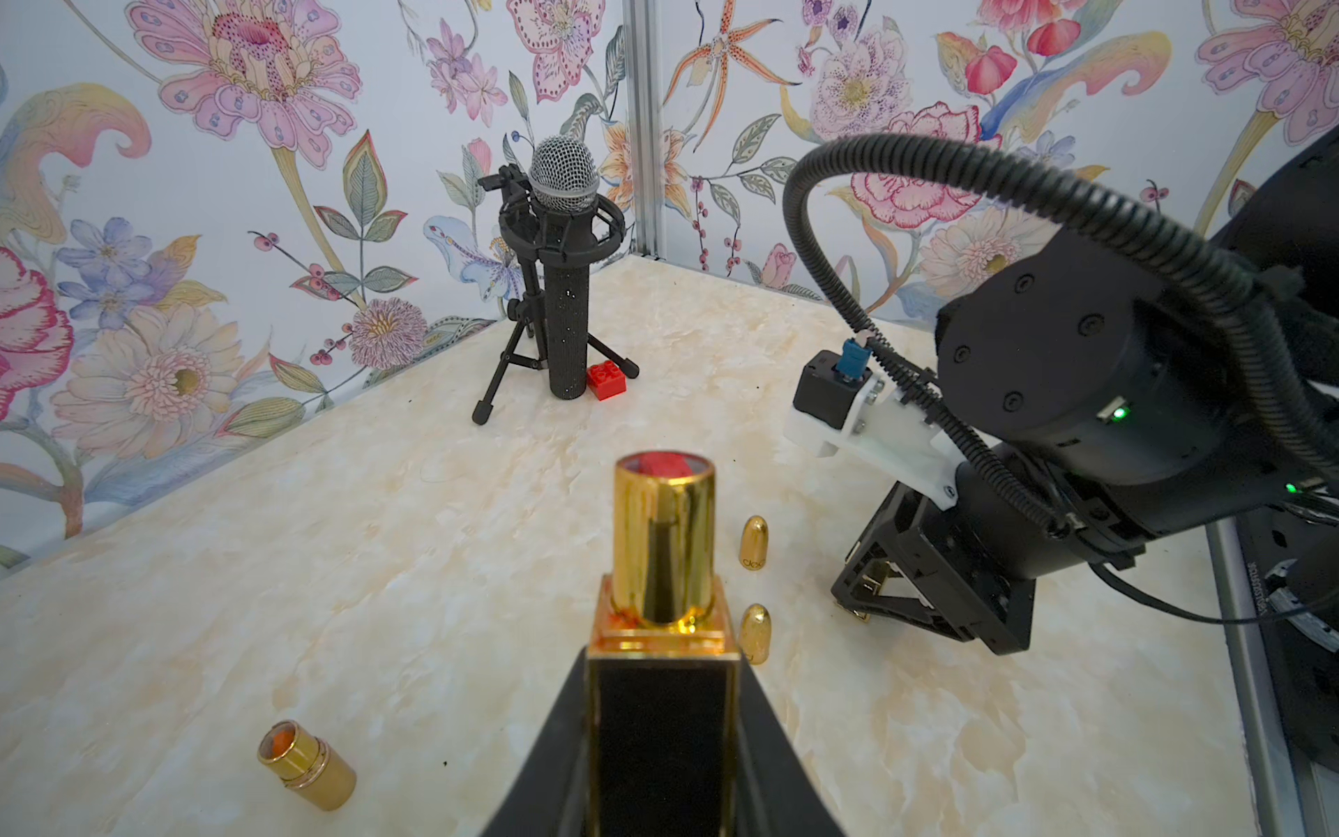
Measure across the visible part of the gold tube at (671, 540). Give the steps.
Real size ≈ 1.6 cm
Opposite edges: (614, 539), (712, 542)
Size in pixels = √((712 − 614)² + (542 − 539)²) = 98 px
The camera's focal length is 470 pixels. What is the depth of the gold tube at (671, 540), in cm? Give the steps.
Depth = focal length × real size / size in pixels = 470 × 1.6 / 98 = 7.7 cm
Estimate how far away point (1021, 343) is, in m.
0.140
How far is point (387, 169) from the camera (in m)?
0.504
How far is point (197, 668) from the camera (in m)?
0.294
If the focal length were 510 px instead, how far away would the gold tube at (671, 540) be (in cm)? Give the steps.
Depth = focal length × real size / size in pixels = 510 × 1.6 / 98 = 8.3 cm
